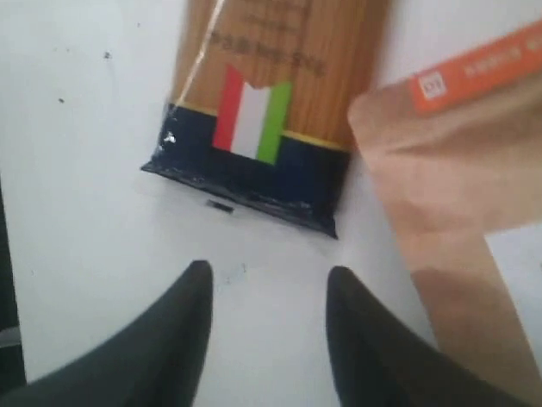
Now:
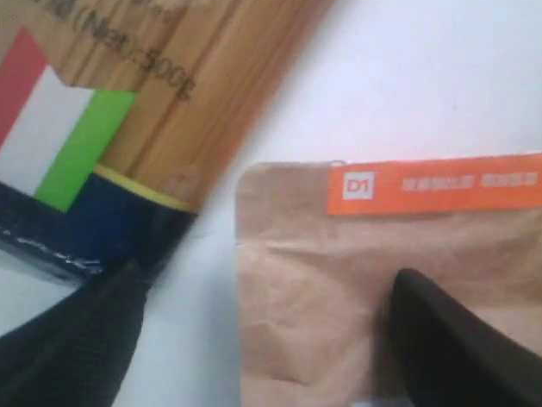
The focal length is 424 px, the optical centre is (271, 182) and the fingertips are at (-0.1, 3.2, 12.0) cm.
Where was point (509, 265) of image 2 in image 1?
out of view
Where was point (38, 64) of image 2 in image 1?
[240, 82]
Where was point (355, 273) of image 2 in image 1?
[456, 150]
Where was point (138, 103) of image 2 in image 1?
[295, 86]
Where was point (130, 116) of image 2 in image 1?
[293, 96]
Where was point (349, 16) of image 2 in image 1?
out of view
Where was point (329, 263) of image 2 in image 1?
[434, 149]
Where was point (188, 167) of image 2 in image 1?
[335, 119]
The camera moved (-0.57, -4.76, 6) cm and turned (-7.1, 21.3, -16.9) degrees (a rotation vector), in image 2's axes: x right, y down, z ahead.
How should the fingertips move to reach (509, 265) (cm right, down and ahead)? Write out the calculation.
Same point in image 1: out of view, so can't triangulate
Estimated depth ≈ 12.1 cm
Right of the camera = (x - centre x) × depth / focal length = (509 - 271) × 12.1 / 424 = 6.8 cm
Down from the camera = (y - centre y) × depth / focal length = (265 - 182) × 12.1 / 424 = 2.4 cm
From the fingertips = (right, down, depth) - fingertips = (6.8, 2.4, 12.1) - (-0.1, 3.2, 12.0) = (6.9, -0.8, 0.1) cm
Would the fingertips close on that exact spot? no
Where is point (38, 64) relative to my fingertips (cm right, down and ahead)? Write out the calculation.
Same point in image 1: (240, 82)
Lens distortion: small
With the camera's turn undone = (240, 82) rotated by (7.1, -21.3, 16.9) degrees = (111, -18)
Parallax in y = -18 - 64 = -82 px
Pixels from centre = -18 - 182 = -200 px
Depth = (focal length × move down - pixels from centre × move ahead) / parallax = (424 × (-4.76) - (-200) × 6) / (-82) = (-2018.24 - (-1200)) / (-82) = -818.24 / (-82) = 10.0 cm
Right of the camera = (x - centre x) × depth / focal length = (38 - 271) × 10.0 / 424 = -5.5 cm
Down from the camera = (y - centre y) × depth / focal length = (64 - 182) × 10.0 / 424 = -2.8 cm
From the fingertips = (right, down, depth) - fingertips = (-5.5, -2.8, 10.0) - (-0.1, 3.2, 12.0) = (-5.4, -6.0, -2.0) cm
Would the fingertips close on that exact spot? no
